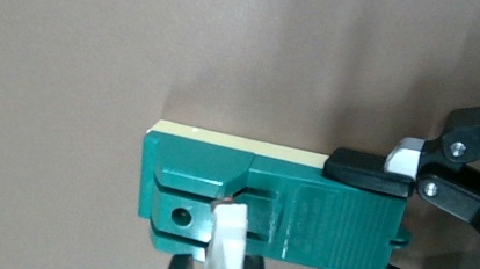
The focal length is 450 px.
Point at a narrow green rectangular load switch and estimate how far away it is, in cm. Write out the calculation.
Position in the image: (314, 220)
Endpoints: (140, 181), (407, 238)
Apparent size = √((407 - 140)² + (238 - 181)²) = 273 px
Actual size ≈ 12.1 cm
Distance = focal length · actual size / apparent size = 450 · 12.1 / 273 = 19.9 cm
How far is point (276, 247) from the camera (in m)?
0.197
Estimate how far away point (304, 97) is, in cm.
20.9
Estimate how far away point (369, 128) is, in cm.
20.7
